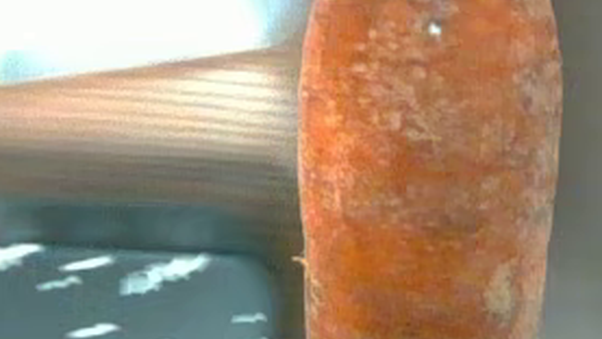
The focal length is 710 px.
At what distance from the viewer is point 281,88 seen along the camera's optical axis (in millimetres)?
235

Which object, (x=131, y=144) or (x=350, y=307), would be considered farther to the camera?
(x=131, y=144)

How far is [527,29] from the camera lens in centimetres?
6.4

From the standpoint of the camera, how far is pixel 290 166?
0.751 ft

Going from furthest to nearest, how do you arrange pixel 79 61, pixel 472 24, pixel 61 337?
pixel 79 61, pixel 61 337, pixel 472 24

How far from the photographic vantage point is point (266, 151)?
0.758ft

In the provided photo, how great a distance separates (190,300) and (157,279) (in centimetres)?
1.2

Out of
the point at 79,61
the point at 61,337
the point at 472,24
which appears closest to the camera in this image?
the point at 472,24

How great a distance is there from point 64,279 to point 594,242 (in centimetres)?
16.4

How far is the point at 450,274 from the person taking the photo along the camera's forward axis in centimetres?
6.5

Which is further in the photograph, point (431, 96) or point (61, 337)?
point (61, 337)

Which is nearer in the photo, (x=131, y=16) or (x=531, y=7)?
(x=531, y=7)

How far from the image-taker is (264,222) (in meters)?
0.23

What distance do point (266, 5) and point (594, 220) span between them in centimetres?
12.7

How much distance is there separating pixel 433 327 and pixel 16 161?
0.20 m

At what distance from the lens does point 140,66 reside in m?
0.24

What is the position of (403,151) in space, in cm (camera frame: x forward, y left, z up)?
(6.3, -0.9, 0.2)

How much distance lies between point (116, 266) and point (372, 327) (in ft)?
0.56

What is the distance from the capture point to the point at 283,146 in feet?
0.76

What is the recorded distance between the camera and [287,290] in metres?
0.22

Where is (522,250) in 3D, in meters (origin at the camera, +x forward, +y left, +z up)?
(0.067, -0.022, -0.008)

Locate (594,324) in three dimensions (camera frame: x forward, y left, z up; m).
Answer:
(0.201, -0.088, -0.047)
